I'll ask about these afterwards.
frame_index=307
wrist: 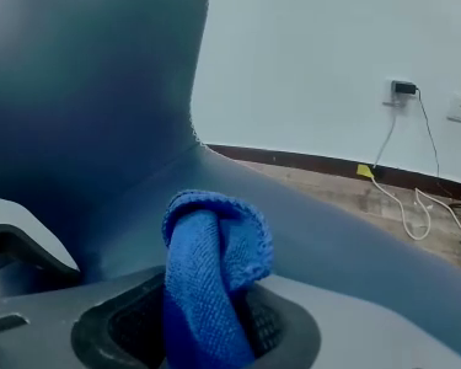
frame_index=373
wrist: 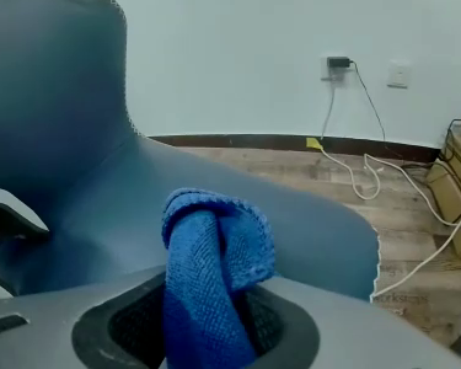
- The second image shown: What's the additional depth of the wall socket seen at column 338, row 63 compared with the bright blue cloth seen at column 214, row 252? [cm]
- approximately 48.0 cm
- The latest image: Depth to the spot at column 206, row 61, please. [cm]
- approximately 71.1 cm
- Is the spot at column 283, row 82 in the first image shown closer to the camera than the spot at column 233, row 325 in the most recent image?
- no
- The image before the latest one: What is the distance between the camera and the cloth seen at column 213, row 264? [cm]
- approximately 7.5 cm
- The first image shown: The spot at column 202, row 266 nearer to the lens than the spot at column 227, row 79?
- yes
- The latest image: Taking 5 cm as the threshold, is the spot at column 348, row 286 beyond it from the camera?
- yes
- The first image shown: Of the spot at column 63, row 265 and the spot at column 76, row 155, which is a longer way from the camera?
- the spot at column 76, row 155
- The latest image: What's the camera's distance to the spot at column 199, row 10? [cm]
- approximately 55.1 cm
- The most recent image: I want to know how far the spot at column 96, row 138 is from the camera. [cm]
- approximately 26.1 cm
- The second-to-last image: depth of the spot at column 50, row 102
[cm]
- approximately 12.0 cm
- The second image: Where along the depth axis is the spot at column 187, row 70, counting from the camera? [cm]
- approximately 75.9 cm
